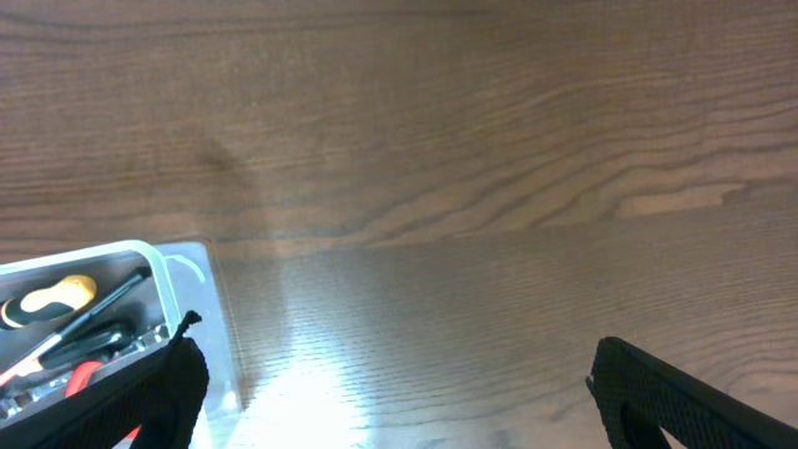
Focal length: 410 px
Prompt: Is the container seen at (178, 291) within a radius of 64 cm around the gripper fingertips?
A. No
B. Yes
Response: B.

Prompt: whats the distance to the screwdriver seen at (48, 303) from the gripper fingers
A. 18.4 cm
B. 35.1 cm
C. 66.8 cm
D. 9.7 cm
Response: B.

